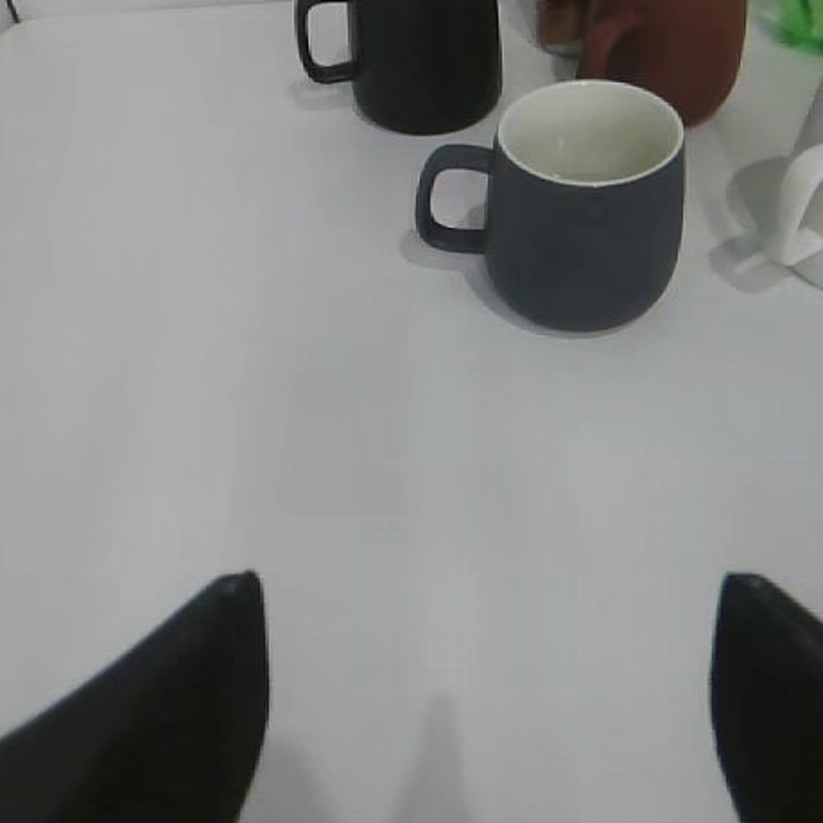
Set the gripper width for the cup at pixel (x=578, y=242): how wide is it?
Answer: 0.122 metres.
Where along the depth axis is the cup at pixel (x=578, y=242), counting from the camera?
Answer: 0.357 metres.
